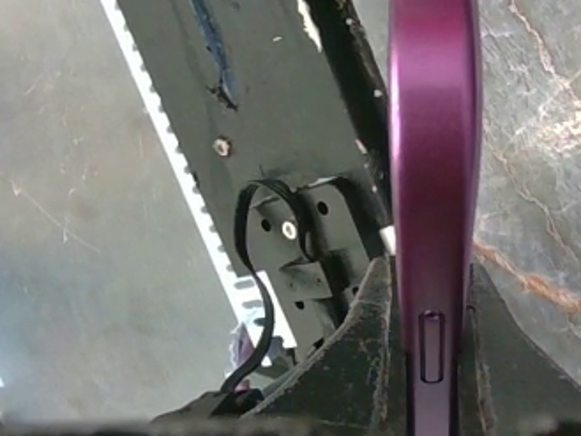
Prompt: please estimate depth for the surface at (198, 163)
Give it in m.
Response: 0.392

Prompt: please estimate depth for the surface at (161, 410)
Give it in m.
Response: 0.511

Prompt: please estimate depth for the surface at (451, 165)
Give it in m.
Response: 0.081

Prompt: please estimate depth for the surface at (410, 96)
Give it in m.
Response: 0.078

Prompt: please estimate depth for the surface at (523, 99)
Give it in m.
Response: 0.256

